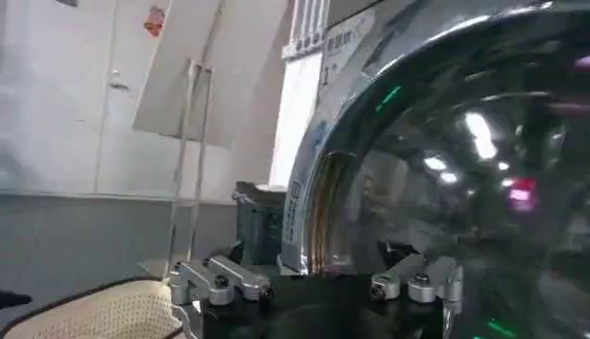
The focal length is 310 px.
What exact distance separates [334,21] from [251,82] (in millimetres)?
1224

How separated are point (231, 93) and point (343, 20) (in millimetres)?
1206

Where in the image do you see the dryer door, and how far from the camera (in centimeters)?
[313, 203], 51.5 centimeters

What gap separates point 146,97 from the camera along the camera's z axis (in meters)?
1.33

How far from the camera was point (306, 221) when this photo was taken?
1.698ft

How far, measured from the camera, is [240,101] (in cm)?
167.6

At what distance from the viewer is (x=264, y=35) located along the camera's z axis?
5.386 ft

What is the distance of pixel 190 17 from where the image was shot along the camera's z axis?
1352mm

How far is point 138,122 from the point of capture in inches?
53.23

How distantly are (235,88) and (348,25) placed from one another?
4.042 ft

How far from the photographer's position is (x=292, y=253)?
0.54m

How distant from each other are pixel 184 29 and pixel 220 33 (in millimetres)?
183

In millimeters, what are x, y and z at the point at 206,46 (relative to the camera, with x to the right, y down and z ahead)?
(-436, -614, 1446)

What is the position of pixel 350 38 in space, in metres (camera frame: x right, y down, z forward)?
(0.083, -0.218, 0.484)

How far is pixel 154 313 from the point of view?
881mm
